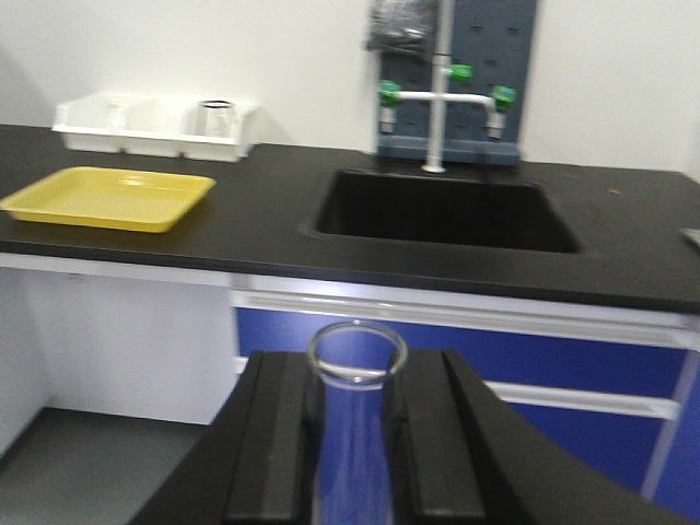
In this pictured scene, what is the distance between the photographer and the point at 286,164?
142.1 cm

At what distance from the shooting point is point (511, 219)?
139.3cm

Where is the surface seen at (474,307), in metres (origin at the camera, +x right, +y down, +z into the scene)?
(0.208, 0.105, 0.916)

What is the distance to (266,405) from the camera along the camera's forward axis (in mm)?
99

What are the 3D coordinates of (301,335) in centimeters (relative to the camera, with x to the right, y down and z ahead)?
(-9.0, 16.1, 97.2)

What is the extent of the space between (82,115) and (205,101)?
33.2 cm

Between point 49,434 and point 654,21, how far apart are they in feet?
6.342

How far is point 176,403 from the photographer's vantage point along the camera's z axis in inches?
58.12

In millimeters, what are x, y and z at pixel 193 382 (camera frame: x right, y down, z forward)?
(-420, 362, 1436)

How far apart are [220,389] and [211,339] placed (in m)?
0.166

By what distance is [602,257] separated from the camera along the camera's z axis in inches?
38.78

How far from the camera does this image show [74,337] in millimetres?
1421

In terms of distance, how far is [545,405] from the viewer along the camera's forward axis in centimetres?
100.1

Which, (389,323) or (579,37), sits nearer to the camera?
(389,323)

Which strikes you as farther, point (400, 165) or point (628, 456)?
point (400, 165)

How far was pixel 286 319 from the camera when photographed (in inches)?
38.12

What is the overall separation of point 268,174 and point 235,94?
1.172 ft

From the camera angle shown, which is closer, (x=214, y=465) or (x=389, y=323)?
(x=214, y=465)

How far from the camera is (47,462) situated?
1.416 m

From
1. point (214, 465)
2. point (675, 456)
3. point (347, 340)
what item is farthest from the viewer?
point (675, 456)

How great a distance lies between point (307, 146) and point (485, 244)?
0.589m

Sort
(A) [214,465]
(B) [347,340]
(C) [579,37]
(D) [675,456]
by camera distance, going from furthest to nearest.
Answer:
(C) [579,37] > (D) [675,456] > (B) [347,340] > (A) [214,465]

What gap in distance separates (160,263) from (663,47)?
132.9 centimetres
